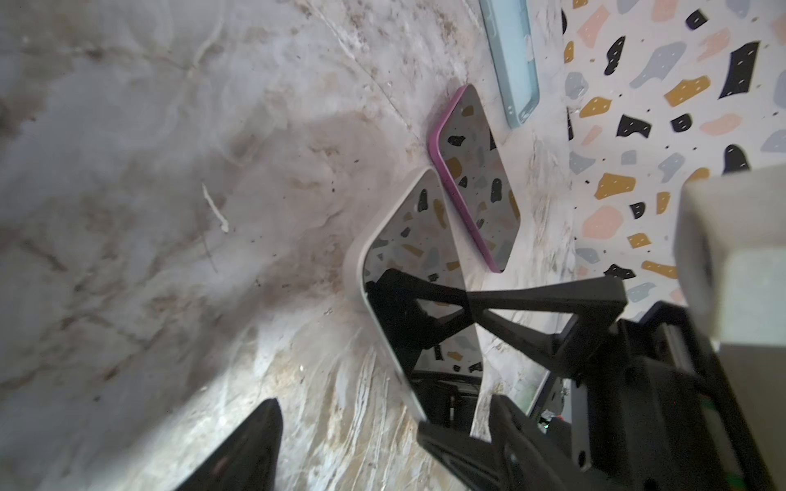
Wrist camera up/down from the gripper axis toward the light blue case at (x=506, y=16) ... Up.
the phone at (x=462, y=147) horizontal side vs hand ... Right.
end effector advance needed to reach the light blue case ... 9.6in.
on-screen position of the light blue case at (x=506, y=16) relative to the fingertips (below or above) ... Above.
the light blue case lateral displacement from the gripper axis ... Right: 4.3in.
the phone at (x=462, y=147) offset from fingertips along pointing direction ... 6.0in.
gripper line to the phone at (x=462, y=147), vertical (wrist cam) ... Up: 2.5in.
